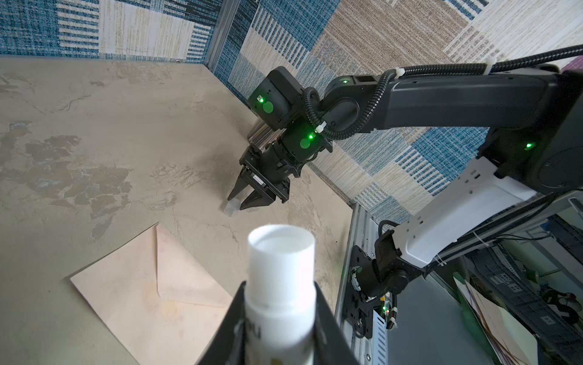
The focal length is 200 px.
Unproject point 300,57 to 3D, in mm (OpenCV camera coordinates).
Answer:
(64, -349, 643)

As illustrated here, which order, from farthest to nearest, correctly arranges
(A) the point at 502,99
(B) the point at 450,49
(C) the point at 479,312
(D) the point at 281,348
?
(C) the point at 479,312 > (B) the point at 450,49 > (A) the point at 502,99 > (D) the point at 281,348

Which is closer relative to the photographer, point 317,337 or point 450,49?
point 317,337

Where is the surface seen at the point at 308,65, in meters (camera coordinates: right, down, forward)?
(0.090, -0.324, 0.641)

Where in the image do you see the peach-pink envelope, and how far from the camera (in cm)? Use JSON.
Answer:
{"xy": [151, 290], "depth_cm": 25.8}

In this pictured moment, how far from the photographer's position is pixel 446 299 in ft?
2.143

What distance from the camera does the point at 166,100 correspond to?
49.8 centimetres

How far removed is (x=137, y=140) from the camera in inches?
15.05

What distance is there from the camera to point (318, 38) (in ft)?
1.973

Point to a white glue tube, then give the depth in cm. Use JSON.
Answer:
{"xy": [281, 262], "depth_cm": 6.0}

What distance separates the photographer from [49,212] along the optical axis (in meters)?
0.251

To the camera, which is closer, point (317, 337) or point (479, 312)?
point (317, 337)

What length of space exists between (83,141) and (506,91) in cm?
56.9

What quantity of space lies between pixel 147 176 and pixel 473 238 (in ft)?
2.843

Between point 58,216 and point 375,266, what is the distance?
530 mm

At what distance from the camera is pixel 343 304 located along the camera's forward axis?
0.416 metres

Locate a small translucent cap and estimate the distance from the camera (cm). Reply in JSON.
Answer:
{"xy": [231, 208], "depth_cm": 40.8}

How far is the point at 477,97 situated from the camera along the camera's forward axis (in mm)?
228

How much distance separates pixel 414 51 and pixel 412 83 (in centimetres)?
39.6

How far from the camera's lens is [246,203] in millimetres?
386
